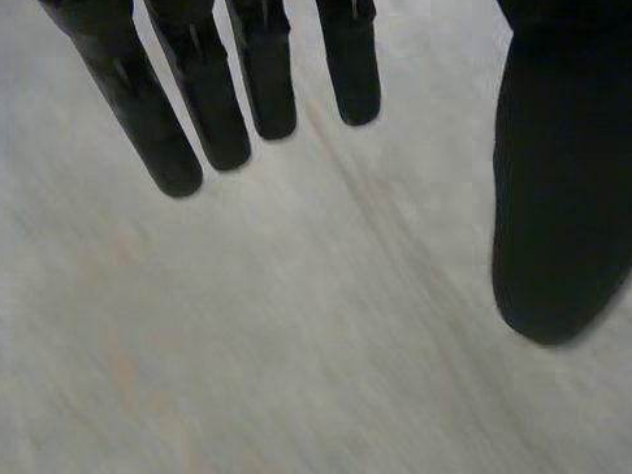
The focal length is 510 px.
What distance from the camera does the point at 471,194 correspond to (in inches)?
25.50

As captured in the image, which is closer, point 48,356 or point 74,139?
point 48,356

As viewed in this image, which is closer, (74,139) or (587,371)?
(587,371)

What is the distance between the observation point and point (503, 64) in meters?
0.735

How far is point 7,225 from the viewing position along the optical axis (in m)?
0.688

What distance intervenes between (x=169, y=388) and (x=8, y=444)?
18.1 centimetres

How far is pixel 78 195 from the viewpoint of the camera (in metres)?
0.698

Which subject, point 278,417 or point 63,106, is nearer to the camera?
point 278,417

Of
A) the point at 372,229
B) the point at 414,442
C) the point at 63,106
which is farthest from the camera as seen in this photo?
the point at 63,106

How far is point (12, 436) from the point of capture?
0.571m

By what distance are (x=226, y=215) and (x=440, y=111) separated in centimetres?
32.6

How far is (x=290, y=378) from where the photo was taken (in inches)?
22.40

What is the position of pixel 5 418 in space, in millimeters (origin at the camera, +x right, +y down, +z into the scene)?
(-344, 202, 581)

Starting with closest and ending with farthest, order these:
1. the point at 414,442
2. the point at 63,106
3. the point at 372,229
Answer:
the point at 414,442, the point at 372,229, the point at 63,106

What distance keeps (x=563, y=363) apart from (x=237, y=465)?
1.221 ft

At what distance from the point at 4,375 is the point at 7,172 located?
284mm

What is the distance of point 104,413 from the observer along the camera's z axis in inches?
22.51

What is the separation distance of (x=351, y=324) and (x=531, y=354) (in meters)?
0.205

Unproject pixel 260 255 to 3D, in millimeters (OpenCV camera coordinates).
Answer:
(-67, 24, 636)

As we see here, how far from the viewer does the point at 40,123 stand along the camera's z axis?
2.484 ft

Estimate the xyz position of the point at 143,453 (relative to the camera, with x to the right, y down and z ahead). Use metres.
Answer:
(-0.183, 0.232, 0.550)

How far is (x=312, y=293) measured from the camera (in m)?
0.609

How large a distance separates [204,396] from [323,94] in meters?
0.438
